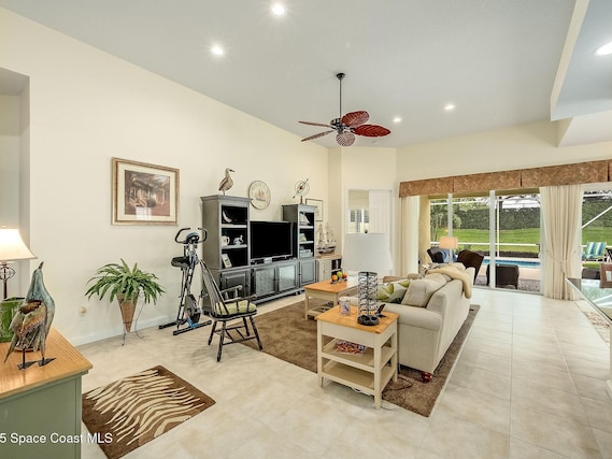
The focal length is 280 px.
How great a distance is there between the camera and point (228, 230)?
4.57 meters

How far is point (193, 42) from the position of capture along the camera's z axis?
121 inches

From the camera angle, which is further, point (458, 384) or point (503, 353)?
point (503, 353)

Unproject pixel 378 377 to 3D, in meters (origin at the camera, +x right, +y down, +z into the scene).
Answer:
(0.53, 1.08, 2.01)

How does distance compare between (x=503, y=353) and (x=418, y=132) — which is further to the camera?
(x=418, y=132)

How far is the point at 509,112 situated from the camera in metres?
4.71

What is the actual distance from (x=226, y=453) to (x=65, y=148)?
3.36 meters

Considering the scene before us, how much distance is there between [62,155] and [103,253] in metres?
1.14

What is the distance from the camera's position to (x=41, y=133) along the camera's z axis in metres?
2.90

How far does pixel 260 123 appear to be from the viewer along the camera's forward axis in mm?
5254

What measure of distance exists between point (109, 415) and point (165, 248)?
87.9 inches

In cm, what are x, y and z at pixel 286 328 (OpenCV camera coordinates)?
(-25, 129, 361)

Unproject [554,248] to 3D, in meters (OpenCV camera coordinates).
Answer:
(4.59, 0.36, 5.03)

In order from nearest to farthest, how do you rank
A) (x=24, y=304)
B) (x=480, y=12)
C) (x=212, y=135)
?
(x=24, y=304) → (x=480, y=12) → (x=212, y=135)

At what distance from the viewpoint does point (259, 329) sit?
358cm

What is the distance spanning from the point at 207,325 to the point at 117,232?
1.61 meters

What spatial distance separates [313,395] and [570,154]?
19.8ft

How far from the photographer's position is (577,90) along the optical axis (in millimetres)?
2837

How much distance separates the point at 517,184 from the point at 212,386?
6083mm

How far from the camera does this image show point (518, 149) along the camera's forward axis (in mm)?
5312

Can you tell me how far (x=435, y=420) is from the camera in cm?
190

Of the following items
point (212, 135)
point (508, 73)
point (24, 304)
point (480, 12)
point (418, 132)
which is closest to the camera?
point (24, 304)

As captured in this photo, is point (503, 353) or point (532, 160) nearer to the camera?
point (503, 353)
